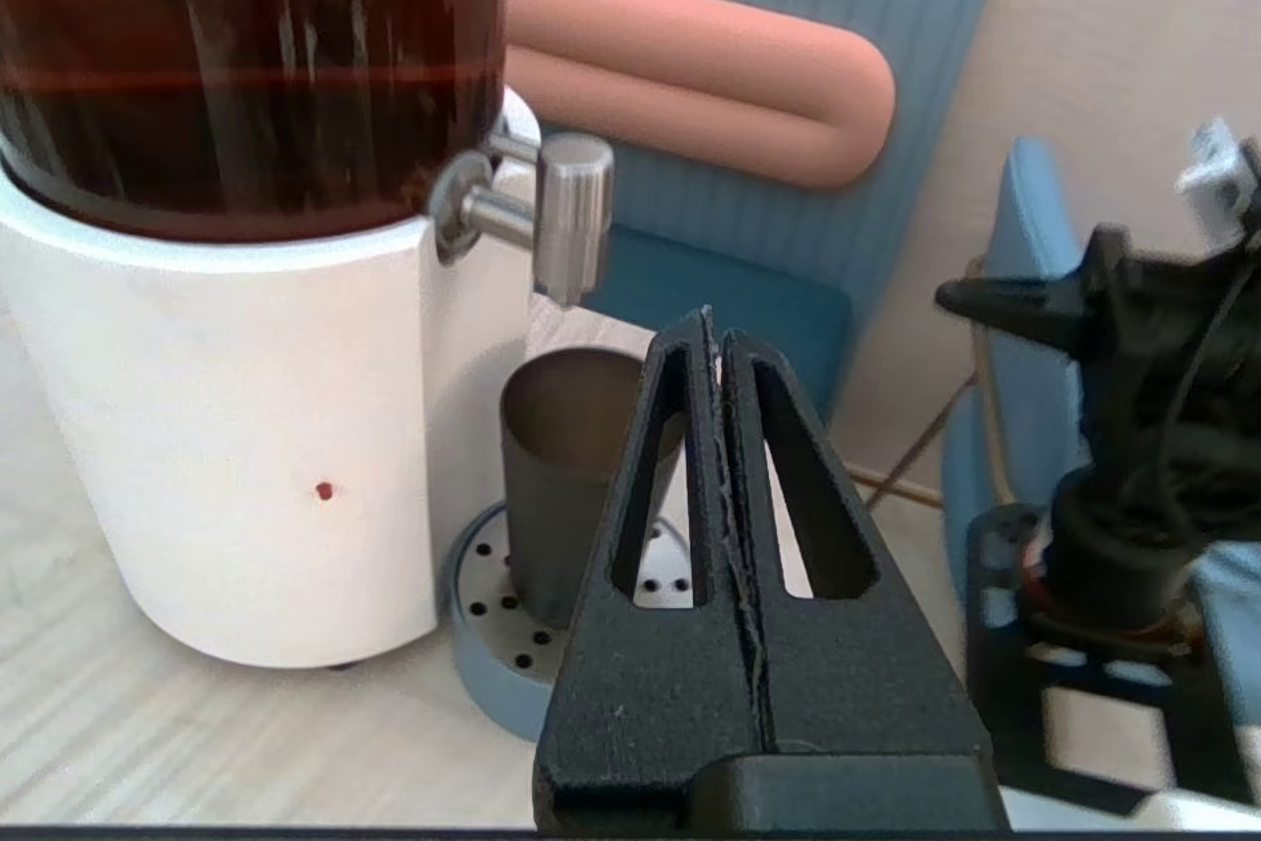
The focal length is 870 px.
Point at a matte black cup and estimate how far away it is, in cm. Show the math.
Position in the image: (571, 391)
Endpoints: (516, 591), (582, 348)
Size in the image = sqrt((582 - 516)**2 + (591 - 348)**2) = 252 px
Physical size ~ 11.5 cm
Depth = focal length * physical size / size in the image = 870 * 11.5 / 252 = 39.7 cm
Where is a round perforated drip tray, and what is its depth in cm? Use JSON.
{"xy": [506, 644], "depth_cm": 39.2}
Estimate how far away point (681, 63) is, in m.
1.17
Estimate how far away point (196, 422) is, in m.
0.30
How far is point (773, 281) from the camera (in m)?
1.35
